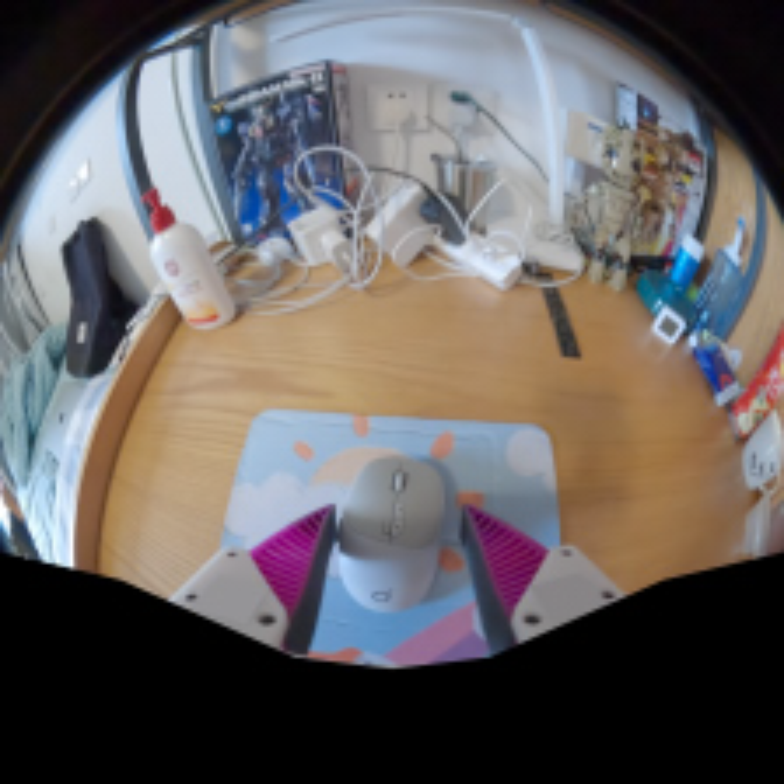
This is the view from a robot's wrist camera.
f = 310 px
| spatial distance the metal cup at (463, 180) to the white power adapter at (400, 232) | 116 millimetres |
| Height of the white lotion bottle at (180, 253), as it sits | 160 millimetres |
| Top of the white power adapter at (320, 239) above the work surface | 64 millimetres |
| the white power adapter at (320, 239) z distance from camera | 357 millimetres |
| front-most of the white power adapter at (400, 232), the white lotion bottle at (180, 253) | the white lotion bottle |
